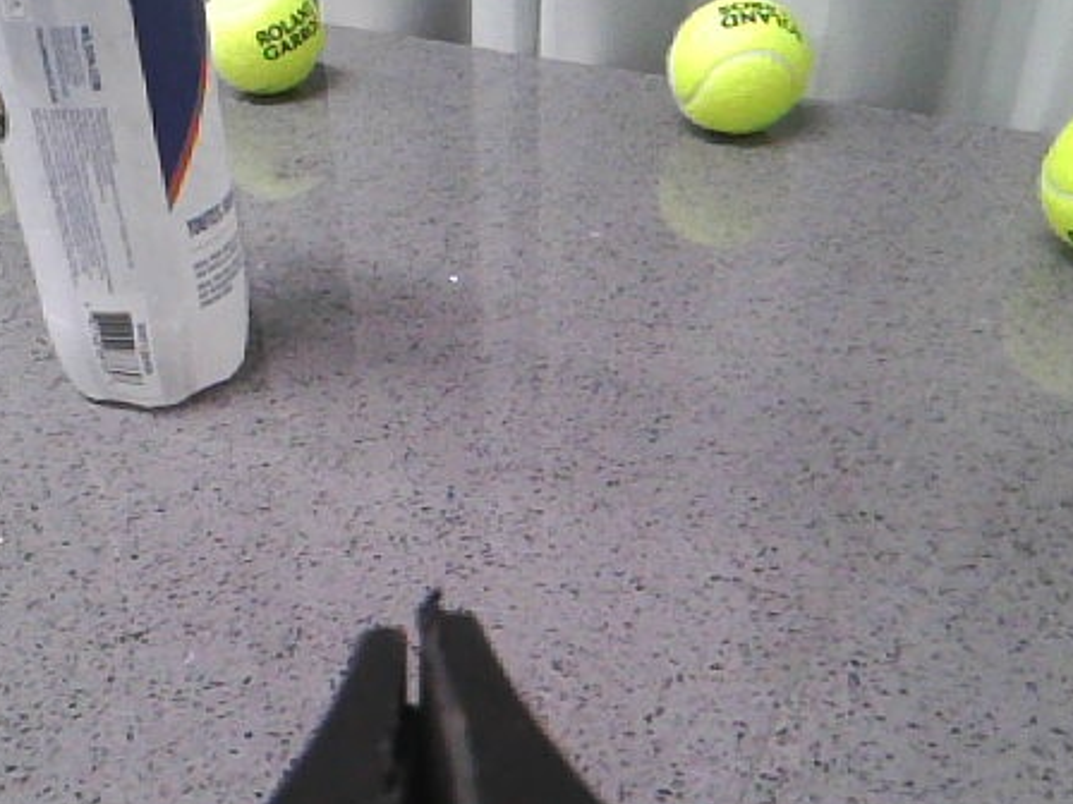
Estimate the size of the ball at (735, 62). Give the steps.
Physical span ≈ 6.6 cm
Edges: (689, 16), (784, 111)
Span in the image = √((784 - 689)² + (111 - 16)²) = 134 px
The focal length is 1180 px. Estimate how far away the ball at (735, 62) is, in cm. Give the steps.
Distance = focal length × physical span / span in the image = 1180 × 6.6 / 134 = 58.1 cm
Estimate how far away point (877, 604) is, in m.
0.335
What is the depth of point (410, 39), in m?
0.758
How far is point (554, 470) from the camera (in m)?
0.391
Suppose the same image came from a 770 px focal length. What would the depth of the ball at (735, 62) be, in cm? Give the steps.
Distance = focal length × physical span / span in the image = 770 × 6.6 / 134 = 37.9 cm
